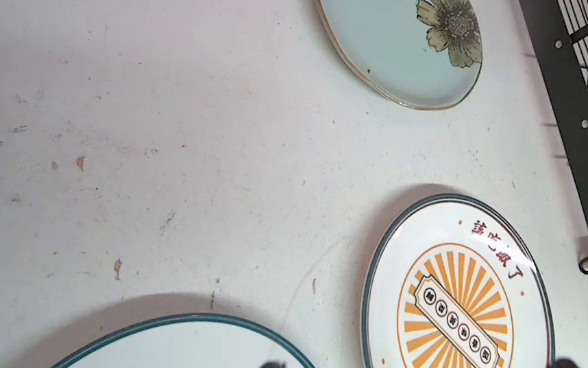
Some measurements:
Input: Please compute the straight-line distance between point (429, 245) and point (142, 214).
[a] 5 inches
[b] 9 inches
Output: b
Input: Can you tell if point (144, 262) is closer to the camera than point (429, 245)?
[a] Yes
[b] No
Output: a
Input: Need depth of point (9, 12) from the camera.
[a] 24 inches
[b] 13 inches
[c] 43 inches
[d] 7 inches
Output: b
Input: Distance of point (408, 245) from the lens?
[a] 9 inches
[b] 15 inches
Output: b
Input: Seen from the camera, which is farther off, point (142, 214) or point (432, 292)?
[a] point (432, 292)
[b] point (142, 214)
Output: a
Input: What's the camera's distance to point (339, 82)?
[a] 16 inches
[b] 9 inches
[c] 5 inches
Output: a
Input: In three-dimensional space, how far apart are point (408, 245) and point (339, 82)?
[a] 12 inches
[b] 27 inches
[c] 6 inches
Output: c
